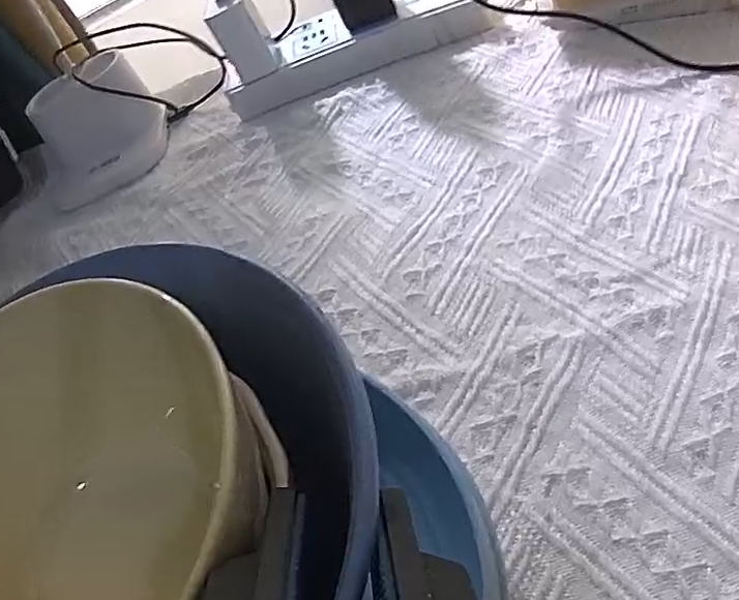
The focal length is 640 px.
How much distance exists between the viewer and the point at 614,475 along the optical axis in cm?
18.7

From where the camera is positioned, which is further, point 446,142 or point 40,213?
point 40,213

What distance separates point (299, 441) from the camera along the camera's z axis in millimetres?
142

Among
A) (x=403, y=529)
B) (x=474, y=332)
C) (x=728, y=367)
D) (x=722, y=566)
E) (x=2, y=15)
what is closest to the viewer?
(x=403, y=529)

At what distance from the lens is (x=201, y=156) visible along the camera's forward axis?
1.357ft

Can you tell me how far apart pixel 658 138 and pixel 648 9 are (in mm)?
116

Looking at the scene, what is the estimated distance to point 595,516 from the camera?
0.180 meters

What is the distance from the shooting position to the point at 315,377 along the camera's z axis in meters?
0.142

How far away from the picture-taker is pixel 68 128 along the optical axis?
0.430 m

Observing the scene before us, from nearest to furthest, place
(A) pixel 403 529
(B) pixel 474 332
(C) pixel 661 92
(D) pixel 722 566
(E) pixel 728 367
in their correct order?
1. (A) pixel 403 529
2. (D) pixel 722 566
3. (E) pixel 728 367
4. (B) pixel 474 332
5. (C) pixel 661 92

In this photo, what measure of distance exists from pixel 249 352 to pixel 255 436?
40mm

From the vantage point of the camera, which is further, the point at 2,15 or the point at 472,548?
the point at 2,15

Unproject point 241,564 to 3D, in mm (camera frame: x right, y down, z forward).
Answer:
(-20, 42, 94)

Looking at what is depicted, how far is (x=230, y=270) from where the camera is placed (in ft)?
0.544

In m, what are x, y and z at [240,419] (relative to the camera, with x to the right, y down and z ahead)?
(-0.025, 0.023, 0.119)

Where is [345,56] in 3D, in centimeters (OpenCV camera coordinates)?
(-1.5, -16.1, 40.0)

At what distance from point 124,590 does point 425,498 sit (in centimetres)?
8.8

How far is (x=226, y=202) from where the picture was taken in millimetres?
365

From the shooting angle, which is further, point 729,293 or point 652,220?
point 652,220

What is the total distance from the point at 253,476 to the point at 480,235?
18.8cm

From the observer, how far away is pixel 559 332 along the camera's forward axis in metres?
0.229

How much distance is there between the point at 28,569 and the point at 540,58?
35.9 cm

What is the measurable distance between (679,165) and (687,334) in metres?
0.093
